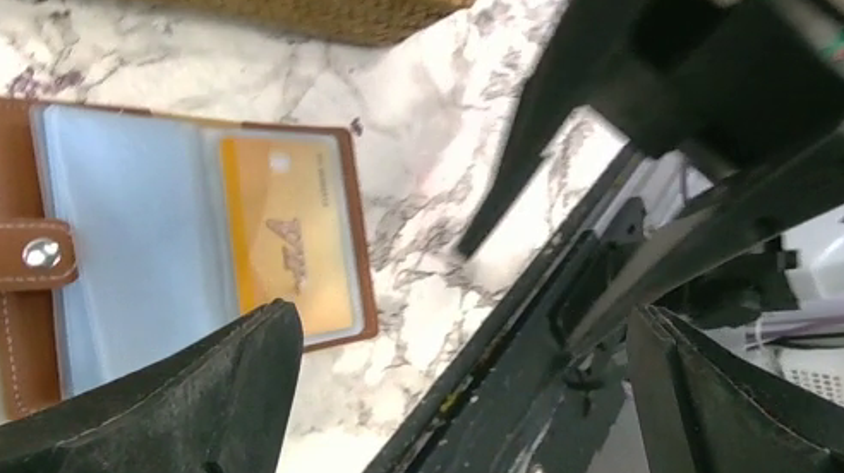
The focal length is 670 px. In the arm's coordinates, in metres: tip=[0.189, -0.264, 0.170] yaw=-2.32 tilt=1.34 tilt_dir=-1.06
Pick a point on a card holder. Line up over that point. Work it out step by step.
Card holder: at (12, 206)
Where the gripper would land: (127, 371)
Error right in the image ≈ -0.048 m
Error up in the image ≈ 0.046 m
Image right, in the arm's axes = (cos(yaw), sin(yaw)) = (cos(-2.32), sin(-2.32)) = (-0.681, -0.732)
Image up, in the arm's axes = (-sin(yaw), cos(yaw)) = (0.732, -0.681)
Move = error right · image right + error up · image up = -0.048 · (-0.681, -0.732) + 0.046 · (0.732, -0.681) = (0.066, 0.004) m
New position = tip + move = (0.189, -0.264) + (0.066, 0.004) = (0.255, -0.260) m
Length of the move = √(0.066² + 0.004²) = 0.066 m
Lined up before the move (within 0.02 m)? 0.066 ≥ 0.02, so no
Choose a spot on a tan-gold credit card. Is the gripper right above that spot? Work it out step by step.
Tan-gold credit card: at (290, 232)
Where the gripper would land: (127, 371)
Error right in the image ≈ 0.053 m
Error up in the image ≈ 0.062 m
Image right, in the arm's axes = (cos(yaw), sin(yaw)) = (cos(-2.32), sin(-2.32)) = (-0.681, -0.732)
Image up, in the arm's axes = (-sin(yaw), cos(yaw)) = (0.732, -0.681)
Move = error right · image right + error up · image up = 0.053 · (-0.681, -0.732) + 0.062 · (0.732, -0.681) = (0.009, -0.081) m
New position = tip + move = (0.189, -0.264) + (0.009, -0.081) = (0.198, -0.345) m
Length of the move = √(0.009² + (-0.081)²) = 0.081 m
Lined up (within 0.02 m)? 0.081 ≥ 0.02, so no
